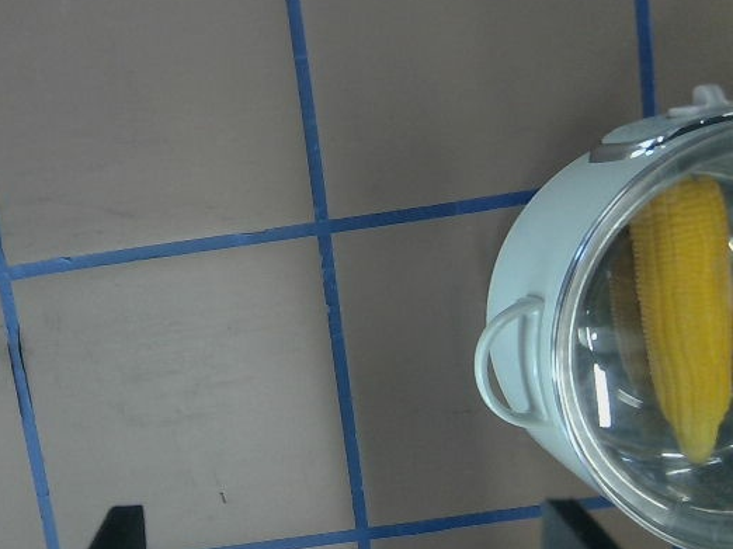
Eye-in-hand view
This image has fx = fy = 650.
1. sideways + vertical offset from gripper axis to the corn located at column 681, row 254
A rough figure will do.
Right 22cm; up 5cm
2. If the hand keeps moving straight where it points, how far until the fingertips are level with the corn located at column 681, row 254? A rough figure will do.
About 22cm
